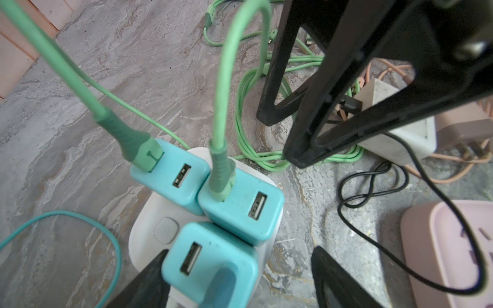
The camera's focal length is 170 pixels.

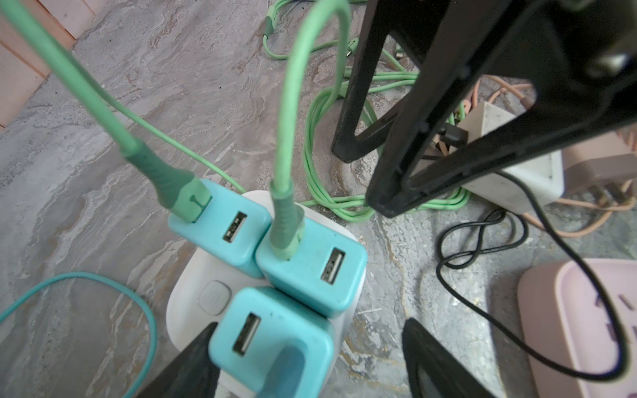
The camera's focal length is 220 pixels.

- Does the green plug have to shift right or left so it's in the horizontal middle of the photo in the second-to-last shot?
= right
